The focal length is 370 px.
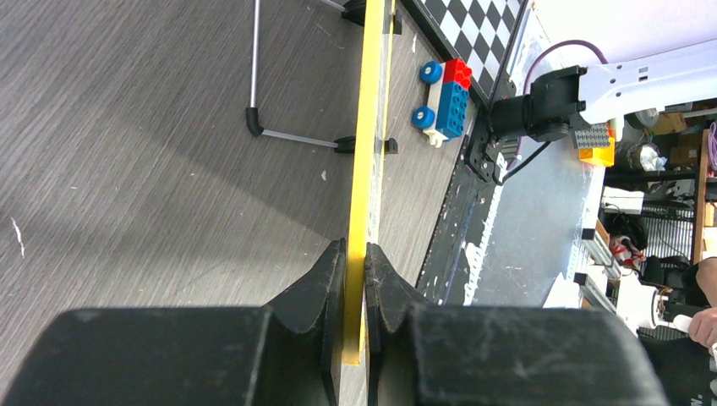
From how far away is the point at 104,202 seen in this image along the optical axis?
257 millimetres

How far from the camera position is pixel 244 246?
0.33 meters

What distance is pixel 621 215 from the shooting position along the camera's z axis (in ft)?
11.55

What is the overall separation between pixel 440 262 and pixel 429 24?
31.8cm

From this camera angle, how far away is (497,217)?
611 mm

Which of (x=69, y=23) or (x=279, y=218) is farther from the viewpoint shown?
(x=279, y=218)

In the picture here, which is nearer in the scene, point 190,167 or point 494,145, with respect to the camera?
point 190,167

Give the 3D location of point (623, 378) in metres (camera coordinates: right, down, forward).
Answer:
(0.023, 0.015, 0.031)

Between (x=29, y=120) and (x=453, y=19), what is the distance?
0.48 metres

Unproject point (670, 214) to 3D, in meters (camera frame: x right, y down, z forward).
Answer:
(2.773, 0.080, 3.200)

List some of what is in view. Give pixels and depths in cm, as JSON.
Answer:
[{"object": "support rod", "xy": [254, 68], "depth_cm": 32.9}]

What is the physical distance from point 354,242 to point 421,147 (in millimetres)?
384

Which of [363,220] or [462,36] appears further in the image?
[462,36]

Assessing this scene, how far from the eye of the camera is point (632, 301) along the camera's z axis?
3.183 feet

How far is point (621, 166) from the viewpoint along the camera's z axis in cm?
322.0

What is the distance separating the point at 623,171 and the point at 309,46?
3756 mm

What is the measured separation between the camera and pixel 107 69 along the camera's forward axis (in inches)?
10.17

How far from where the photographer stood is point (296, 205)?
0.36 metres
